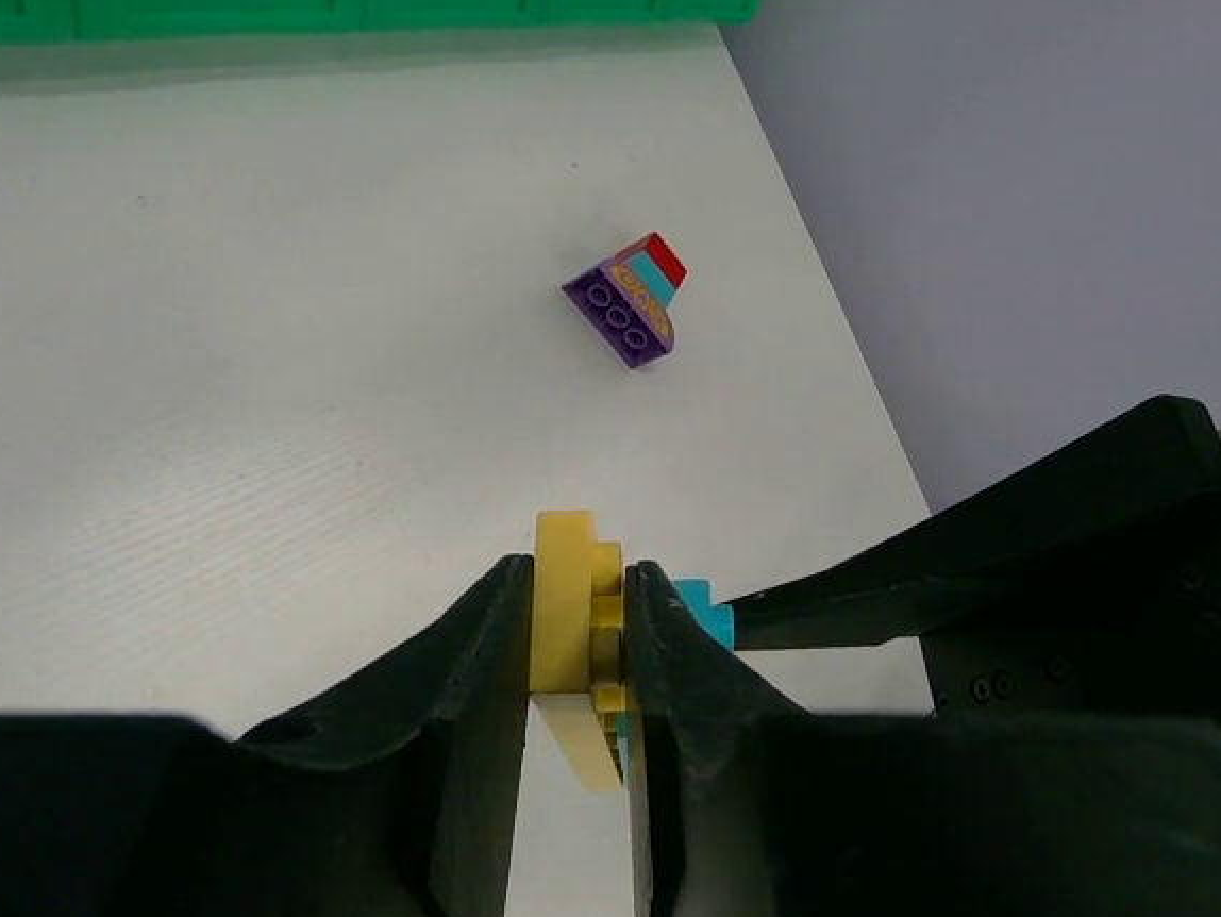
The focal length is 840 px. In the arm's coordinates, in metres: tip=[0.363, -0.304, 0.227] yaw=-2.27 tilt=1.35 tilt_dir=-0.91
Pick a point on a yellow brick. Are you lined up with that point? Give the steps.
Yellow brick: pixel (566, 607)
Going straight down, the gripper lands at: (575, 576)
Error right in the picture ≈ -0.008 m
Error up in the picture ≈ -0.008 m
Picture right, in the arm's axes = (cos(yaw), sin(yaw)) = (cos(-2.27), sin(-2.27)) = (-0.644, -0.765)
Picture up, in the arm's axes = (-sin(yaw), cos(yaw)) = (0.765, -0.644)
Move = error right * picture right + error up * picture up = -0.008 * (-0.644, -0.765) + (-0.008) * (0.765, -0.644) = (-0.001, 0.011) m
Goal = tip + move = (0.363, -0.304) + (-0.001, 0.011) = (0.362, -0.293) m
Distance to move = sqrt((-0.001)^2 + 0.011^2) = 0.011 m
Lined up (within 0.02 m)? 0.011 < 0.02, so yes
